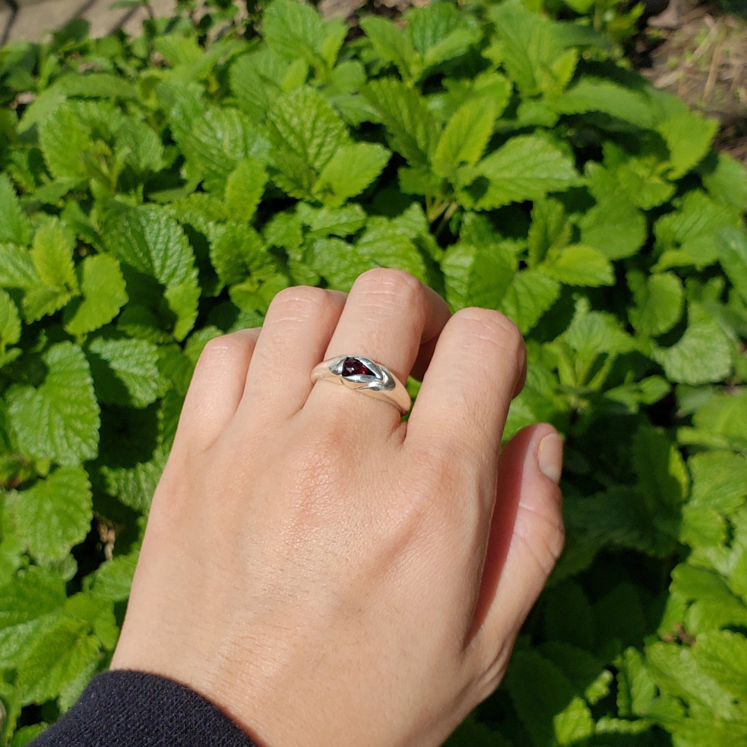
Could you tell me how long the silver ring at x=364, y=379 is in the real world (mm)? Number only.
22
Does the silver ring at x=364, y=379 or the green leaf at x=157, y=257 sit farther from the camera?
green leaf
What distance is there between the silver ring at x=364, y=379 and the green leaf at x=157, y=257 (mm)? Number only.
100
